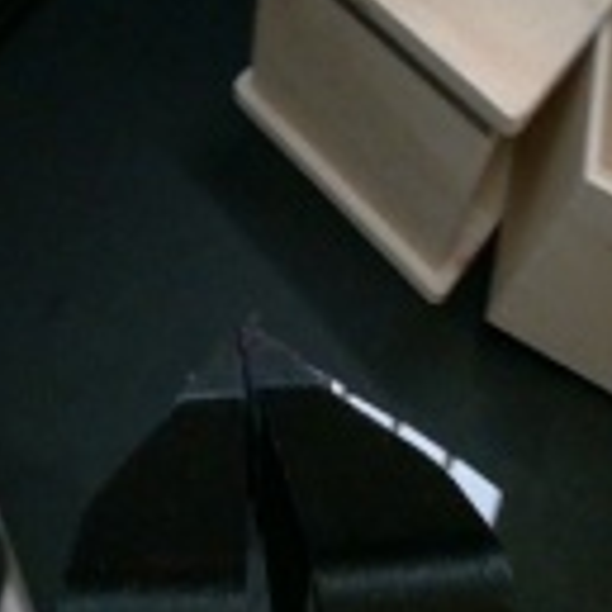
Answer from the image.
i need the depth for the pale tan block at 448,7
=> 13.5in
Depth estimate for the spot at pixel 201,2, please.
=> 19.3in
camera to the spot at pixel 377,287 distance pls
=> 16.3in
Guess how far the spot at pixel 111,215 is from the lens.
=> 16.1in
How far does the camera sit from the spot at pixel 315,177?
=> 17.0in
